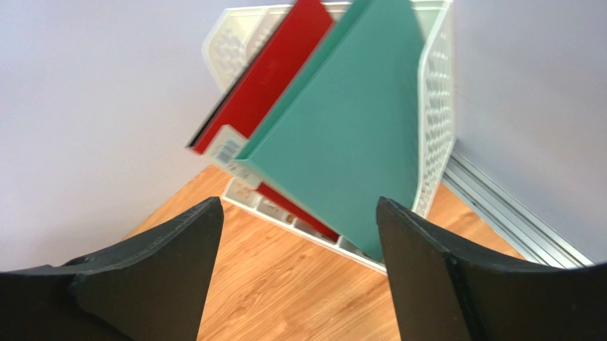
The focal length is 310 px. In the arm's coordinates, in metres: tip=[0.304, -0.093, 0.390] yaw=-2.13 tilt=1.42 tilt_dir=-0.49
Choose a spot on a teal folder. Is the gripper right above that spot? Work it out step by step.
Teal folder: pixel (332, 149)
Spot straight below the gripper: (409, 296)
Gap right in the image: about -0.020 m
Gap up in the image: about 0.110 m
Image right, in the arm's axes = (cos(yaw), sin(yaw)) = (cos(-2.13), sin(-2.13)) = (-0.531, -0.848)
Image up, in the arm's axes = (-sin(yaw), cos(yaw)) = (0.848, -0.531)
Move = gap right * image right + gap up * image up = -0.020 * (-0.531, -0.848) + 0.110 * (0.848, -0.531) = (0.104, -0.041) m
New position = tip + move = (0.304, -0.093) + (0.104, -0.041) = (0.408, -0.134) m
Length of the move = sqrt(0.104^2 + (-0.041)^2) = 0.112 m
Lined up (within 0.02 m)? 0.112 >= 0.02, so no
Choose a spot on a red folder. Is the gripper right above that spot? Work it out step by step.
Red folder: pixel (247, 102)
Spot straight below the gripper: (409, 296)
Gap right in the image: about -0.102 m
Gap up in the image: about 0.172 m
Image right, in the arm's axes = (cos(yaw), sin(yaw)) = (cos(-2.13), sin(-2.13)) = (-0.531, -0.848)
Image up, in the arm's axes = (-sin(yaw), cos(yaw)) = (0.848, -0.531)
Move = gap right * image right + gap up * image up = -0.102 * (-0.531, -0.848) + 0.172 * (0.848, -0.531) = (0.200, -0.005) m
New position = tip + move = (0.304, -0.093) + (0.200, -0.005) = (0.504, -0.098) m
Length of the move = sqrt(0.200^2 + (-0.005)^2) = 0.200 m
Lined up (within 0.02 m)? 0.200 >= 0.02, so no
